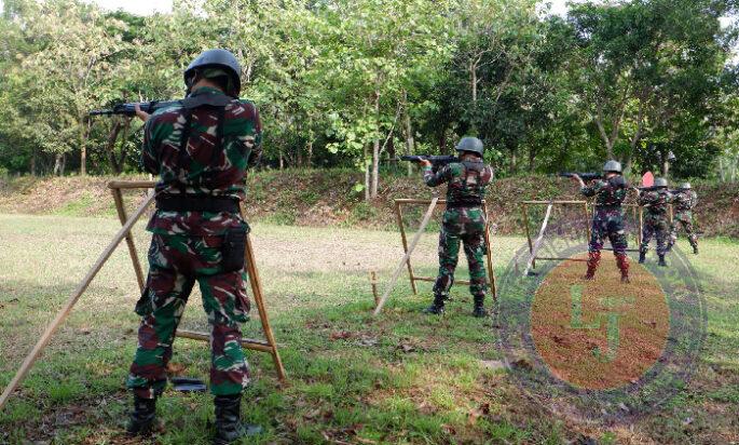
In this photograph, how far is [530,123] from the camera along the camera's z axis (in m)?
28.2

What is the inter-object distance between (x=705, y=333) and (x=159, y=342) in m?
6.77

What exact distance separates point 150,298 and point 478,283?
16.7ft

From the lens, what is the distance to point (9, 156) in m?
46.2

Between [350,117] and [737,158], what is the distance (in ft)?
114

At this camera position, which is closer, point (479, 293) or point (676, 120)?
point (479, 293)

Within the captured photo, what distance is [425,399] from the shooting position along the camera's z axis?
4.96 meters

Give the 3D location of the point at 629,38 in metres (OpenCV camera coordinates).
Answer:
(10.76, -7.61, 24.89)

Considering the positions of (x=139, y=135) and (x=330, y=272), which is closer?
(x=330, y=272)

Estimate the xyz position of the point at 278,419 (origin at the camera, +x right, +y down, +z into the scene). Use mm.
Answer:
(-673, 1462, 4465)

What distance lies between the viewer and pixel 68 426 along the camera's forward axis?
425 centimetres

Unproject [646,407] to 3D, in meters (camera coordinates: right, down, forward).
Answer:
(2.36, 1.57, 5.12)

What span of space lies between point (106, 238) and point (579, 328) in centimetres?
1570

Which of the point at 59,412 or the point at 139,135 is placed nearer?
the point at 59,412

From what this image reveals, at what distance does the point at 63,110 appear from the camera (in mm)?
36781

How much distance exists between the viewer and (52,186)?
122 ft

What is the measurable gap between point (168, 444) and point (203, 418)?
1.28ft

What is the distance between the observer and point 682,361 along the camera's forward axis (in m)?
6.51

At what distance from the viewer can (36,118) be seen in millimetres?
37469

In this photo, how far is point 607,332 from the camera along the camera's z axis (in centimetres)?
737

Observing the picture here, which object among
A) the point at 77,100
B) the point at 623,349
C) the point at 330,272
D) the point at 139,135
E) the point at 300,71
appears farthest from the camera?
the point at 139,135

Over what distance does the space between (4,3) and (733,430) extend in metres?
58.4

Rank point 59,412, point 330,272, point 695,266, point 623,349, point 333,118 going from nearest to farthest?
point 59,412
point 623,349
point 330,272
point 695,266
point 333,118
